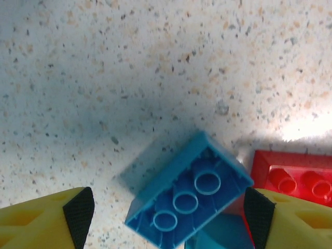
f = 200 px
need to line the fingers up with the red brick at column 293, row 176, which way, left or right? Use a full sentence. Relative to my fingers, the red brick at column 293, row 176 is on my right.
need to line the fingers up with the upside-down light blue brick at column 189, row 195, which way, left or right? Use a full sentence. Relative to my fingers, the upside-down light blue brick at column 189, row 195 is on my right.
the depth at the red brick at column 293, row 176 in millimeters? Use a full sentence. The red brick at column 293, row 176 lies at roughly 99 mm from the camera.
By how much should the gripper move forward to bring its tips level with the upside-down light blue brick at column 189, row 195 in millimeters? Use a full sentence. The approach-axis offset between the TCP and the upside-down light blue brick at column 189, row 195 is 10 mm.
